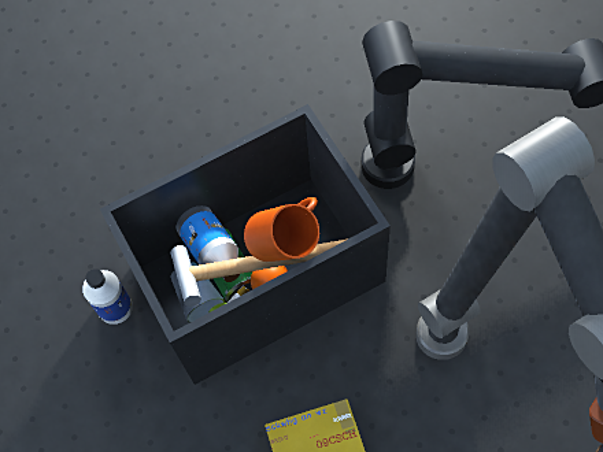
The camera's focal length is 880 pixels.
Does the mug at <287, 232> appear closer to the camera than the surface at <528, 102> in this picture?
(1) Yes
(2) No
(1)
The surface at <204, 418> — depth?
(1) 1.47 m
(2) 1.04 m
(1)
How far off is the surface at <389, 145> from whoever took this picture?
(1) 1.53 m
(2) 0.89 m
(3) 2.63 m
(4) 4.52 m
(1)
